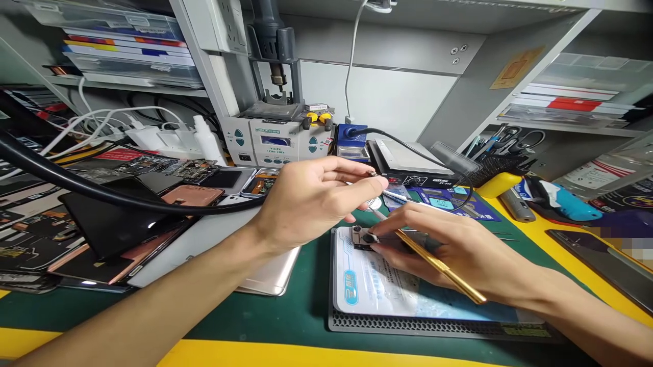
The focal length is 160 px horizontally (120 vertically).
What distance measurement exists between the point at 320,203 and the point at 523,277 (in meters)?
0.166

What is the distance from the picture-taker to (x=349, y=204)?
106 mm

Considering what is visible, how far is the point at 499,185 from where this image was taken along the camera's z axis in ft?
1.079

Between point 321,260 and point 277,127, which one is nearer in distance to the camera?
point 321,260

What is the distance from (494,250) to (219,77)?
0.488 metres

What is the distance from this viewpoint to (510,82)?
10.77 inches

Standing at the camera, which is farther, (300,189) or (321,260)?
(321,260)

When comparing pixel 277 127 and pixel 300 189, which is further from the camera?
pixel 277 127

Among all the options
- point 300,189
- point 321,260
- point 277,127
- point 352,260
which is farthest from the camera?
point 277,127

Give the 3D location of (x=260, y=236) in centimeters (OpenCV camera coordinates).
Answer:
(-4.3, 4.7, 10.9)

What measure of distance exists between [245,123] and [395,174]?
0.996ft

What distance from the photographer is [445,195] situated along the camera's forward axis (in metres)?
0.336

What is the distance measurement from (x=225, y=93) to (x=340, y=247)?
16.42 inches

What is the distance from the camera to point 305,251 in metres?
0.211

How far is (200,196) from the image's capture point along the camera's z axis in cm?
24.9

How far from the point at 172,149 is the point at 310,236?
17.85 inches

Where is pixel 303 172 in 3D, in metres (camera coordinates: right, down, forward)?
(-0.016, -0.011, 0.124)

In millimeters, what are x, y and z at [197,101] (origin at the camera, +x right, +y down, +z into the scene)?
(-297, -254, 384)

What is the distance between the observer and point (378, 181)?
0.132 metres

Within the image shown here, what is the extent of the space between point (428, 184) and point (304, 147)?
27.6cm

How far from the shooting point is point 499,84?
0.291 meters

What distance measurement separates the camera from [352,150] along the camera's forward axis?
0.386 metres

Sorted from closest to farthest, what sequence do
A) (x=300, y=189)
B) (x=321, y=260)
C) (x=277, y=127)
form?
1. (x=300, y=189)
2. (x=321, y=260)
3. (x=277, y=127)
